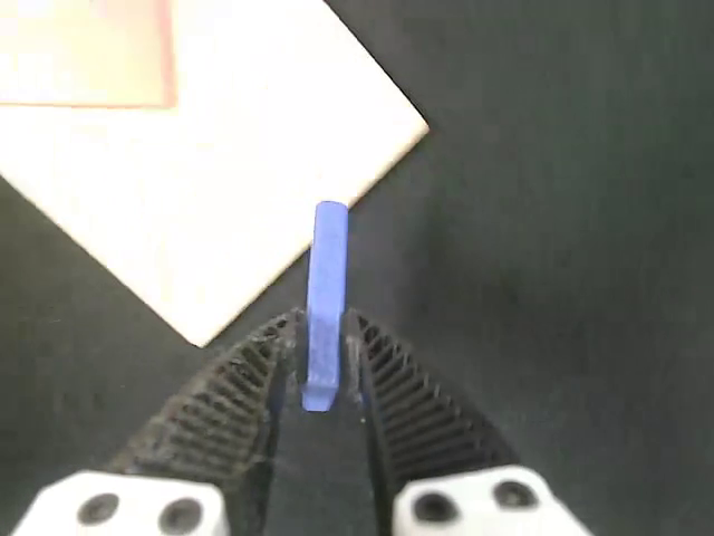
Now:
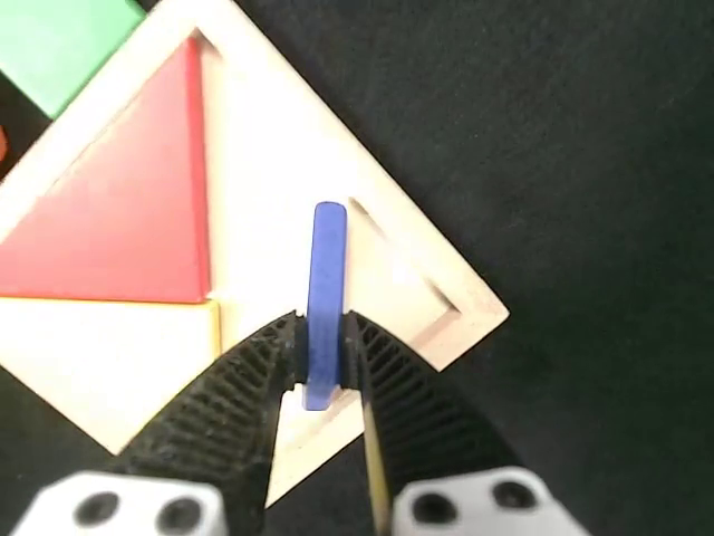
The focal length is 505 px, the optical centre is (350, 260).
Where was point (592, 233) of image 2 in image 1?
[484, 56]
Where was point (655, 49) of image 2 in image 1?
out of view
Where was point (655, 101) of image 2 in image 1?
out of view
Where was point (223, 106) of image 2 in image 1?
out of view
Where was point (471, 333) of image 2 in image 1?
[389, 140]
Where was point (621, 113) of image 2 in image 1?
out of view
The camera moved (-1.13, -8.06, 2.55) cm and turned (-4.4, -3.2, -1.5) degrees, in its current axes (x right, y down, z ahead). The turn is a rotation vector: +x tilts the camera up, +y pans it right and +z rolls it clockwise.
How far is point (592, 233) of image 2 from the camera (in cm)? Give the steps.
In image 1: (484, 56)
Lens distortion: small
With the camera's turn undone = (484, 56) rotated by (4.4, 3.2, 1.5) degrees = (526, 10)
Disparity in y = 10 - 233 = -223 px
Pixels from centre = 10 - 260 = -250 px
Depth = (focal length * move down - pixels from centre * move ahead) / disparity = (505 * (-8.06) - (-250) * 2.55) / (-223) = (-4070.3 - (-637.5)) / (-223) = -3432.8 / (-223) = 15.4 cm
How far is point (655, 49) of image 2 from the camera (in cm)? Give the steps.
In image 1: out of view, so can't triangulate
Depth ~ 13.9 cm
